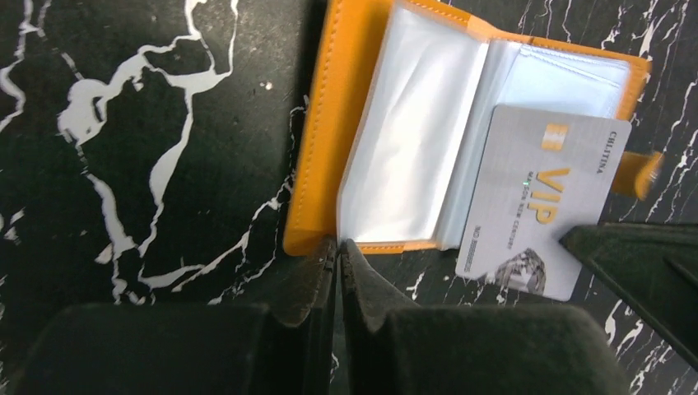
the orange leather at column 357, row 16 lateral offset: right by 8 mm
tool tip to the orange leather at column 357, row 16 along axis: 49 mm
